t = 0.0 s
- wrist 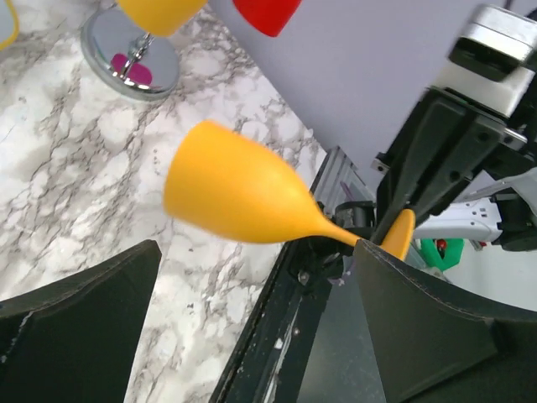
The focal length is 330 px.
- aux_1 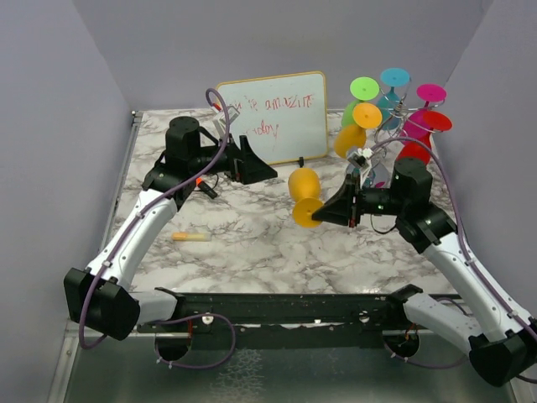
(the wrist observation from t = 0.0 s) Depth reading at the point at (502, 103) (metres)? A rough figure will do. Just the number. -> 0.23
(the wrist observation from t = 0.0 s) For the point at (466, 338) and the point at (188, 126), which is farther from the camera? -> point at (188, 126)
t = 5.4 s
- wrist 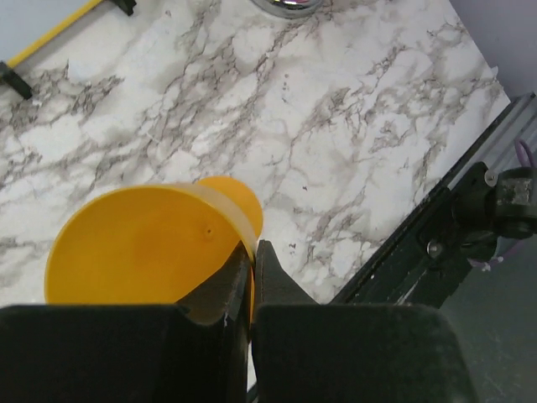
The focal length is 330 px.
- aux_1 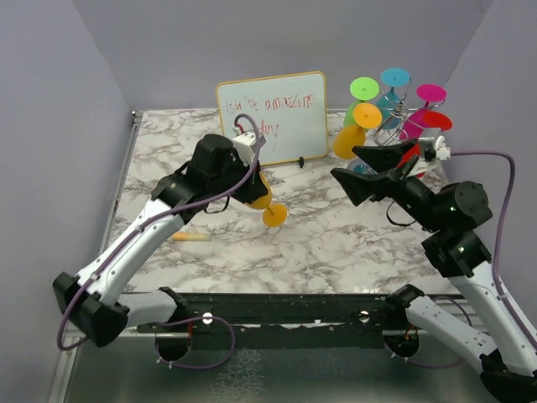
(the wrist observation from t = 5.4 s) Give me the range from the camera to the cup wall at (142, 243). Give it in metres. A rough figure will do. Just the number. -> 0.17
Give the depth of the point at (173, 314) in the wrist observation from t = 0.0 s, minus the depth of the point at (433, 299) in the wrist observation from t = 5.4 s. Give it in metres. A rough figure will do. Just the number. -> -0.07
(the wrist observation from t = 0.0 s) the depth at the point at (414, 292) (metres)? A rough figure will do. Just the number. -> 0.09
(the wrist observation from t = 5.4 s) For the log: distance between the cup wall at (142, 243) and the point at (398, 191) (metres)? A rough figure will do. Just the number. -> 0.42
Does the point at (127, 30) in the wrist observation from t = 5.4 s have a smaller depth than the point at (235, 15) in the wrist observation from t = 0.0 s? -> yep
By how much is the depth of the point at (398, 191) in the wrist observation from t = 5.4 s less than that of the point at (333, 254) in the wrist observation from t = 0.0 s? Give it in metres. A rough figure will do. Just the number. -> 0.14
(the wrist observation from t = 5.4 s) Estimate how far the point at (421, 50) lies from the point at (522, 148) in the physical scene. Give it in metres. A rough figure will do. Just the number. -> 0.27
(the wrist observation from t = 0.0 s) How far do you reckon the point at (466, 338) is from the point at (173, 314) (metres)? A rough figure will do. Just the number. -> 0.42
